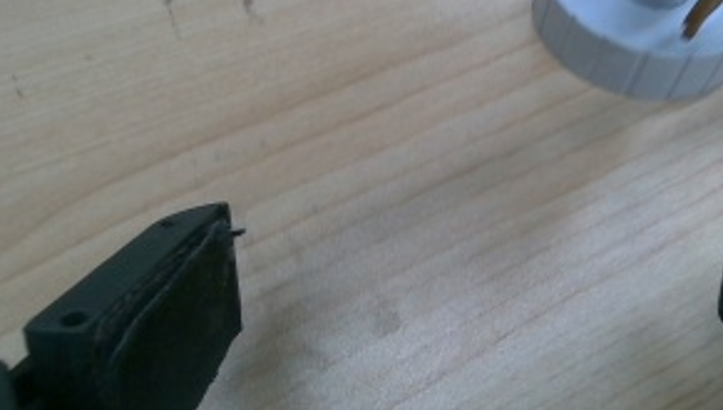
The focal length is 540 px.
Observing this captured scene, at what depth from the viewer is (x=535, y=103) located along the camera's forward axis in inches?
5.23

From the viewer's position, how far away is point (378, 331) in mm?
110

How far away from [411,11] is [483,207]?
0.065 meters

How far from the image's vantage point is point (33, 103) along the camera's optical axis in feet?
0.482

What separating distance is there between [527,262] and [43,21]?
14.9 centimetres

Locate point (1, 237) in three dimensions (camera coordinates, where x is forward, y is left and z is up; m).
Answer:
(0.129, 0.080, -0.007)

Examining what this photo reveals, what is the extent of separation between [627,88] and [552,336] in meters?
0.067

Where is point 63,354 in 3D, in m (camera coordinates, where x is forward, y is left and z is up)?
(0.059, 0.030, -0.015)

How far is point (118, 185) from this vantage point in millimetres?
133

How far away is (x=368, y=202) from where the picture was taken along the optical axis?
12.4cm

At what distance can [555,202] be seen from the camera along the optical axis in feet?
0.391

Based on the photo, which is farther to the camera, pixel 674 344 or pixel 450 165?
pixel 450 165

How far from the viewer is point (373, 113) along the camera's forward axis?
0.136 metres

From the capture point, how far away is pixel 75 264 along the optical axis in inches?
4.89

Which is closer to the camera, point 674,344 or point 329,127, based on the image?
point 674,344

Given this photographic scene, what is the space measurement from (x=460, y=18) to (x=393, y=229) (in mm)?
68

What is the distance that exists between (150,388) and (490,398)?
0.062 m

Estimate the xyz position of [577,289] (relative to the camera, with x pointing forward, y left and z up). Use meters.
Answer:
(0.109, -0.046, -0.018)

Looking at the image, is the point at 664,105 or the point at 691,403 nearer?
the point at 691,403

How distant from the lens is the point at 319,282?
0.117 m

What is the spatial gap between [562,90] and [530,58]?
1.3 centimetres
